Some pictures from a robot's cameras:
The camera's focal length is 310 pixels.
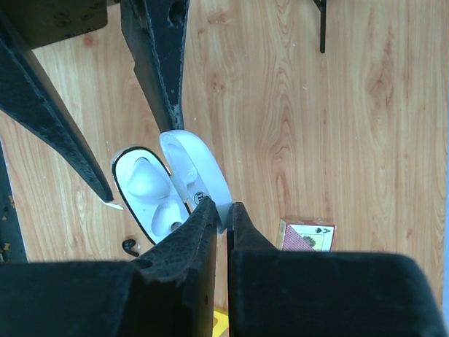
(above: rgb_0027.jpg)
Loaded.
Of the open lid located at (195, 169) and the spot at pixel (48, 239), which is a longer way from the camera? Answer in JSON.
{"estimate": "spot at pixel (48, 239)"}

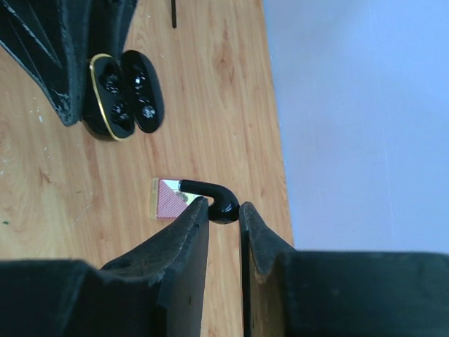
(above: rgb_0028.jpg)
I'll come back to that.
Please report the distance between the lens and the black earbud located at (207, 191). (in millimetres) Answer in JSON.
{"estimate_mm": 149}

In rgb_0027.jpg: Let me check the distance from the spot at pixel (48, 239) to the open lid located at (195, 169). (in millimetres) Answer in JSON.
{"estimate_mm": 361}

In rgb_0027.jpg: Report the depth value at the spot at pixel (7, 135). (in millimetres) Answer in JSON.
{"estimate_mm": 381}

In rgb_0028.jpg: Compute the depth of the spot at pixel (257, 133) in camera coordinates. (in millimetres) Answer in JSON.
{"estimate_mm": 688}

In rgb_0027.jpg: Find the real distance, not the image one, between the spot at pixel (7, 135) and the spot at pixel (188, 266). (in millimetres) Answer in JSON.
{"estimate_mm": 404}

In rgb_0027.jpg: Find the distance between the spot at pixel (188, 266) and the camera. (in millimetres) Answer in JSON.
{"estimate_mm": 71}

